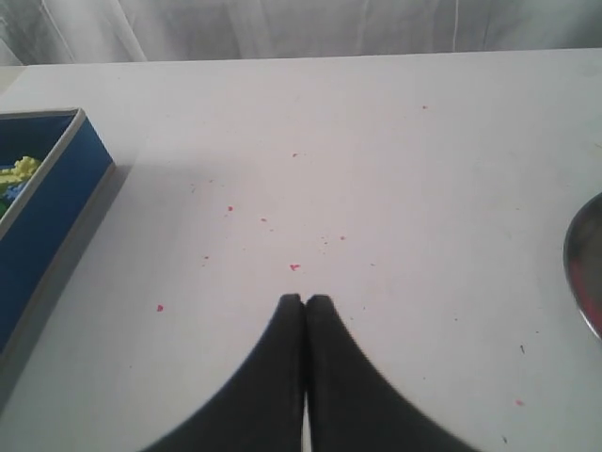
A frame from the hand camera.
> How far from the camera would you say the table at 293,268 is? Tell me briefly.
From the viewpoint of this photo, the table at 293,268 is 46.7cm away.
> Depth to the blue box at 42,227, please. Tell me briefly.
The blue box at 42,227 lies at roughly 48.1cm from the camera.
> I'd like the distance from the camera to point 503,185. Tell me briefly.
Relative to the camera, point 503,185 sits at a depth of 50.4cm.
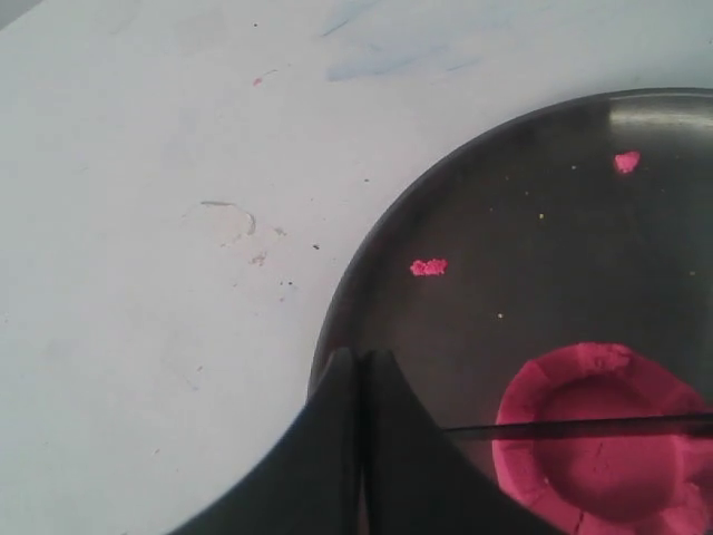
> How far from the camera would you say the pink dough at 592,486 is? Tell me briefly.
From the viewpoint of this photo, the pink dough at 592,486 is 16.3cm away.
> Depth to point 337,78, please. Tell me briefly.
Point 337,78 lies at roughly 27.7cm from the camera.
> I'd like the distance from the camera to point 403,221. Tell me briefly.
Relative to the camera, point 403,221 sits at a depth of 22.5cm.
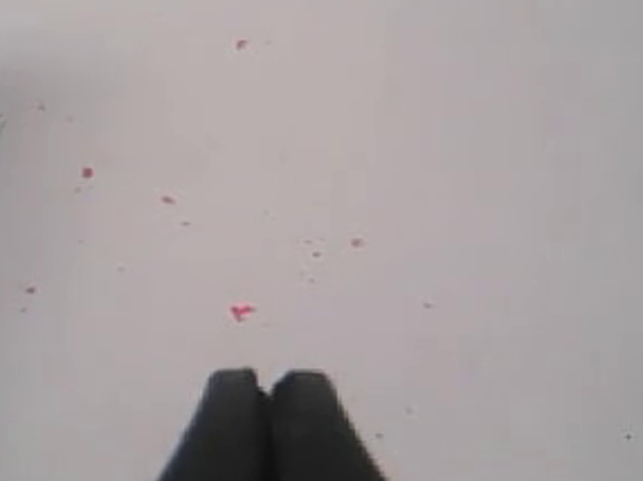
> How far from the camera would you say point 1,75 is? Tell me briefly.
From the viewpoint of this photo, point 1,75 is 58.2cm away.
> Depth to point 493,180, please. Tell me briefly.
Point 493,180 lies at roughly 50.4cm from the camera.
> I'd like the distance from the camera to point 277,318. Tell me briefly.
Relative to the camera, point 277,318 sits at a depth of 46.6cm.
